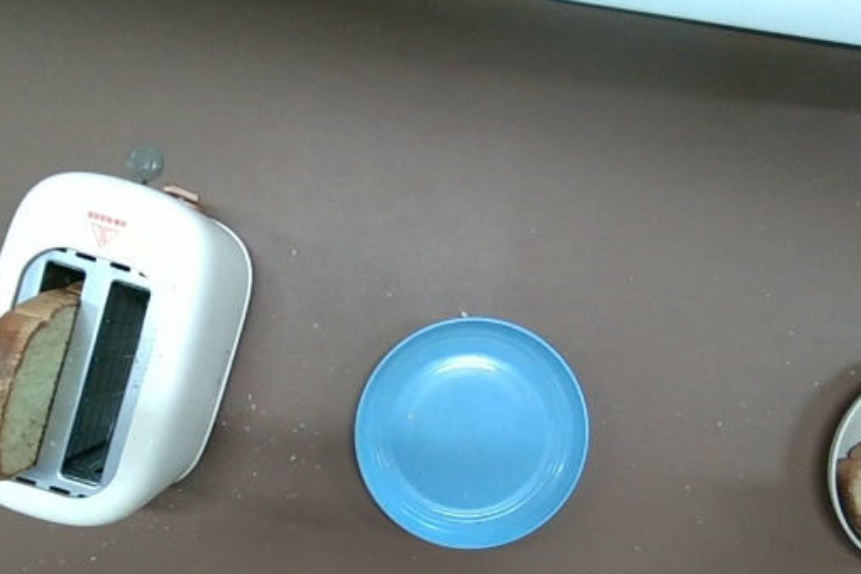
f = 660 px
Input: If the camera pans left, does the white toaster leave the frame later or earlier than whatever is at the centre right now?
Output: Later.
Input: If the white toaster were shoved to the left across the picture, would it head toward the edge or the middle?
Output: The edge.
